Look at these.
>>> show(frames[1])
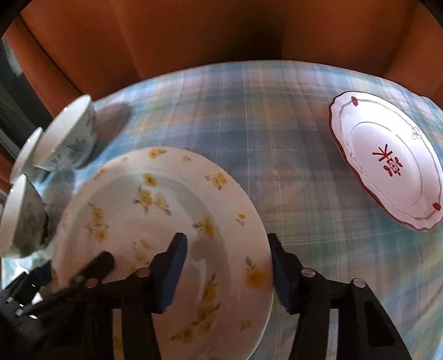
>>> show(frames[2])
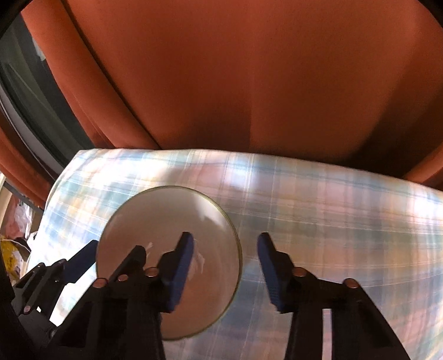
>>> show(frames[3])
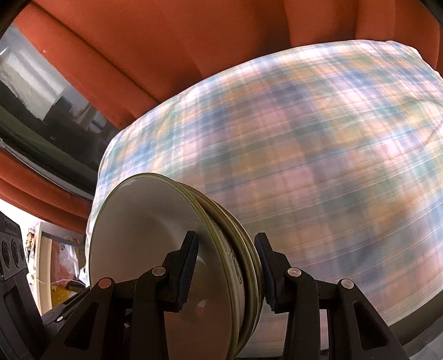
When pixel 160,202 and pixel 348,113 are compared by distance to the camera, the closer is pixel 160,202.
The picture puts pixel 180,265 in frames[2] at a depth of 8.6 centimetres.
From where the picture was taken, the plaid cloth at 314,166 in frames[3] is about 23.0 centimetres away.
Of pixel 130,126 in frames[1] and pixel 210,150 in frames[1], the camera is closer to pixel 210,150 in frames[1].
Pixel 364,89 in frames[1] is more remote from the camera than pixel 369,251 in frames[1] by 9.3 centimetres.
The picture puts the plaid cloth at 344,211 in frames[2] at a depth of 18.2 centimetres.
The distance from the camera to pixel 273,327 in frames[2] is 12.9 centimetres.
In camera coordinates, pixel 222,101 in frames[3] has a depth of 37.6 centimetres.
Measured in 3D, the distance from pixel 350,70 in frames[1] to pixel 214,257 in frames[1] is 35.0 centimetres.
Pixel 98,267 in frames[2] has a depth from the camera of 11.8 centimetres.
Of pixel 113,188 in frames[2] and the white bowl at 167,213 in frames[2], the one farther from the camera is pixel 113,188 in frames[2].
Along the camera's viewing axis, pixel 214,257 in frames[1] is 11.0 centimetres out.
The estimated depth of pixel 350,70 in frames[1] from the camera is 21.4 centimetres.
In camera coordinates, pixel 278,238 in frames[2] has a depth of 18.0 centimetres.
